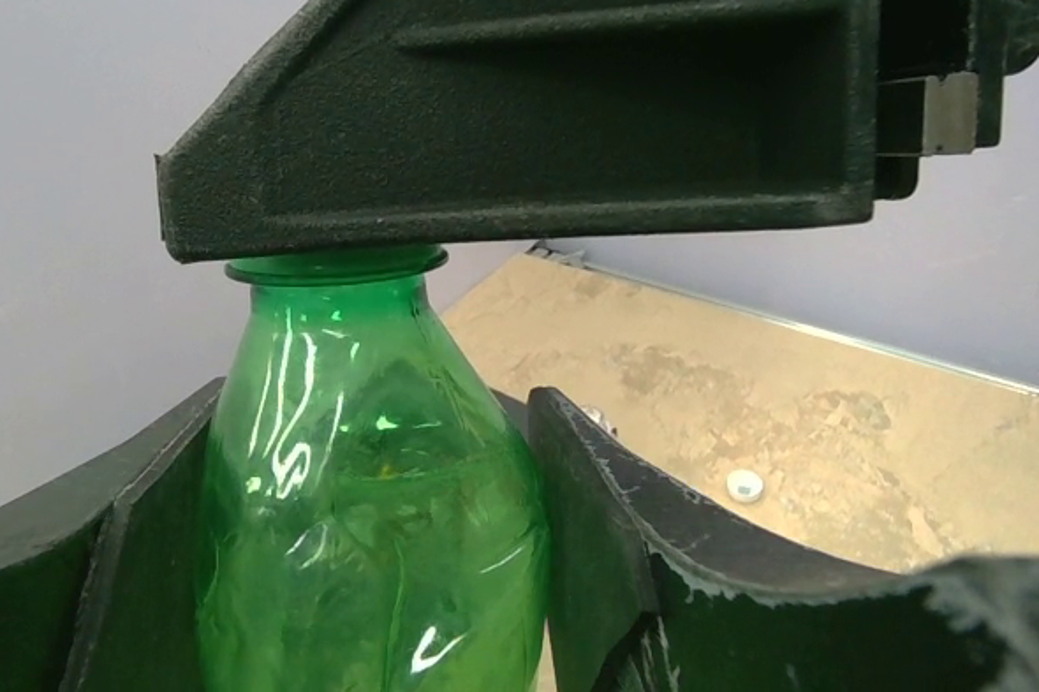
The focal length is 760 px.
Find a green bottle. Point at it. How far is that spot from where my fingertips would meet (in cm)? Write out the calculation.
Where the fingertips would meet: at (391, 398), depth ≈ 14.8 cm
Green bottle: at (374, 529), depth ≈ 9.7 cm
Ahead = object depth - fingertip depth = 9.7 - 14.8 = -5.1 cm
Right of the fingertips ≈ 0.0 cm
Down from the fingertips ≈ 0.8 cm
Straight-line distance = √(ahead² + right² + down²) = √((-5.1)² + 0.0² + 0.8²) = 5.2 cm
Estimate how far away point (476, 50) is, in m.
0.092
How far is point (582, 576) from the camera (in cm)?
9.9
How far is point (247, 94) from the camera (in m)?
0.092
